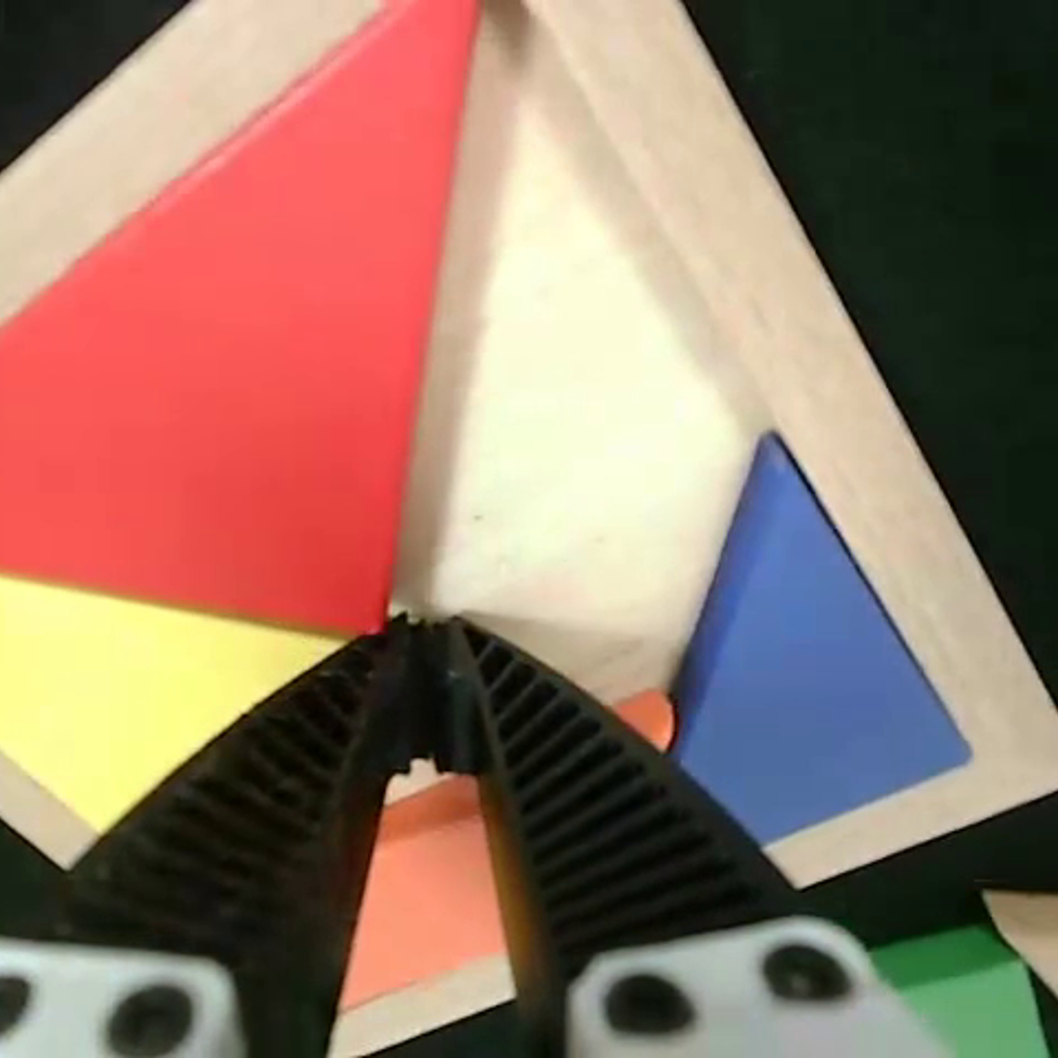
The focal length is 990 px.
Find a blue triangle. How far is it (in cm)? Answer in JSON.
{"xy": [807, 664], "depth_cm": 12.5}
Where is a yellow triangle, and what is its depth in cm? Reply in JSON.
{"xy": [60, 664], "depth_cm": 13.5}
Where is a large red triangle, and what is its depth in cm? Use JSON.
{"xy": [214, 375], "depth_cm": 11.3}
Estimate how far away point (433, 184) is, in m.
0.10
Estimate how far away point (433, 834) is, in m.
0.14
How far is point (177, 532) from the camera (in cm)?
12.4
